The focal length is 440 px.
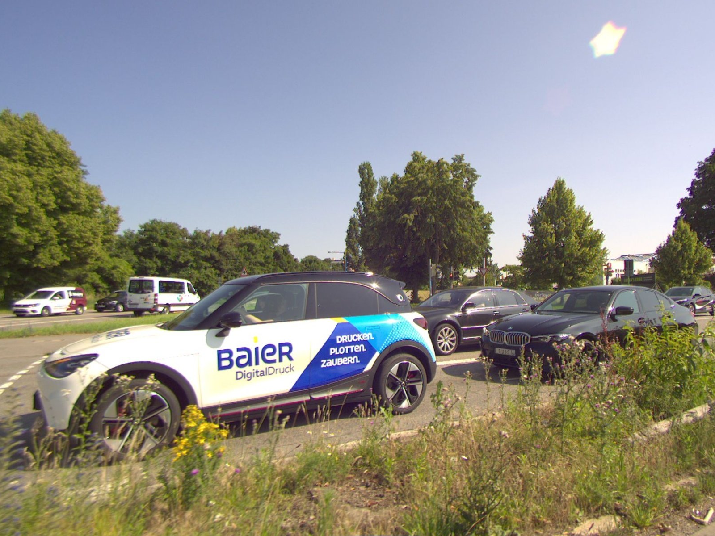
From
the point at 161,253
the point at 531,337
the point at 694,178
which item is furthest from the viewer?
the point at 161,253

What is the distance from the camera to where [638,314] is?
14.1 ft

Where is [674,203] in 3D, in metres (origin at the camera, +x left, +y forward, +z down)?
(-39.87, 53.41, -7.76)

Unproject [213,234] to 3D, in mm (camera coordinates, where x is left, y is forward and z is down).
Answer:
(23097, 72515, -5158)

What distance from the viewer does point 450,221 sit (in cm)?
3874

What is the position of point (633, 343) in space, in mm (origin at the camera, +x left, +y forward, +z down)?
(-2873, 4421, 755)

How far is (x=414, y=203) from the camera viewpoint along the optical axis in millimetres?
36387

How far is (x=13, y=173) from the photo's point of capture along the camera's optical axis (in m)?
32.4

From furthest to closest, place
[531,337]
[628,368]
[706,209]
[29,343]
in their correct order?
[706,209]
[29,343]
[531,337]
[628,368]

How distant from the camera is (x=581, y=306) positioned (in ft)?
28.6

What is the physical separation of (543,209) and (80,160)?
129ft

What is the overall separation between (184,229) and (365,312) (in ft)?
226

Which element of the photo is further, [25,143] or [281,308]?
[25,143]

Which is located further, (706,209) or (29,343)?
(706,209)

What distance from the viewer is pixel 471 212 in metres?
36.3

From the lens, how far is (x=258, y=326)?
4.43 m

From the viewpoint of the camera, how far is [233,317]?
13.7 ft

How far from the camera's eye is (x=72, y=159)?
37.8 metres

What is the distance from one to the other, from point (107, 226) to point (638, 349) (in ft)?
148

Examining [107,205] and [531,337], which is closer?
[531,337]

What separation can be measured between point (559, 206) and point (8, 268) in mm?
44948

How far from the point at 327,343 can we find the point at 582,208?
38.2 meters

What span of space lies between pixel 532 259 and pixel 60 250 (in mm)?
37890
